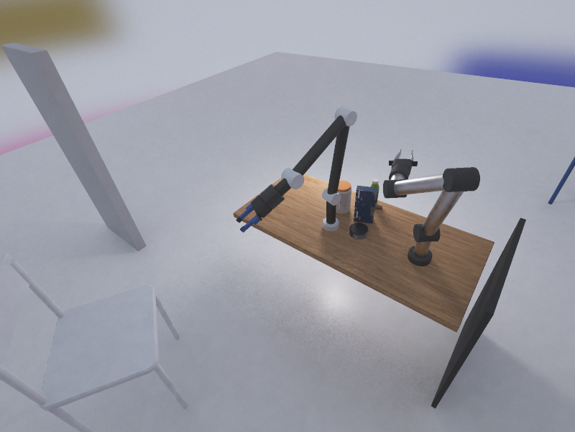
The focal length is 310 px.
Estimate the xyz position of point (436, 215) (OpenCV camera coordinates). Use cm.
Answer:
(51.4, -0.1, 108.6)

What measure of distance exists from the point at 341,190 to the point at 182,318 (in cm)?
122.0

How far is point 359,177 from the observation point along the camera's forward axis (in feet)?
9.515

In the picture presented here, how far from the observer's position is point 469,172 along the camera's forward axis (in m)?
0.915

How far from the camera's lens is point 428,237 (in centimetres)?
120.5

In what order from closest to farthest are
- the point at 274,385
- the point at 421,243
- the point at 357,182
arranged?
the point at 421,243 → the point at 274,385 → the point at 357,182

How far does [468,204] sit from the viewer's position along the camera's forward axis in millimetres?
2499

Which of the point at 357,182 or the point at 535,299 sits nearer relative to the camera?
the point at 535,299

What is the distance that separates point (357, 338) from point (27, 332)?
1.952m

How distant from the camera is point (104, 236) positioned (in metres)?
2.517

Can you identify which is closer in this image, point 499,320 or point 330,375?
point 330,375

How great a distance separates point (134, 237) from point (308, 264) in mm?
1275

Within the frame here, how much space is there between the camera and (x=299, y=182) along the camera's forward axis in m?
1.121

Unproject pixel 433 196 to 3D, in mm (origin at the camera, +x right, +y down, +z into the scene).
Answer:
(1211, -158, 2606)

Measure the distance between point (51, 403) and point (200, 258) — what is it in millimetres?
1205

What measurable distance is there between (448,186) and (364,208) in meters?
0.544

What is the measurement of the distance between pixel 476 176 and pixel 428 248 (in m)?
0.424

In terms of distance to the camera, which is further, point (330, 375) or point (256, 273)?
point (256, 273)

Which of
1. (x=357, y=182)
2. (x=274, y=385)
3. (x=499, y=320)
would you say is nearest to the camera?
(x=274, y=385)

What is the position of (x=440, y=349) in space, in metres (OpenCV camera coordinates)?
(0.798, 0.694, 1.638)

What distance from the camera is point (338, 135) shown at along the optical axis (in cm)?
123.5

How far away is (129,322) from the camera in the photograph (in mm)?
1363

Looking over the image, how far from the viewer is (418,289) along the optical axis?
1.211 m
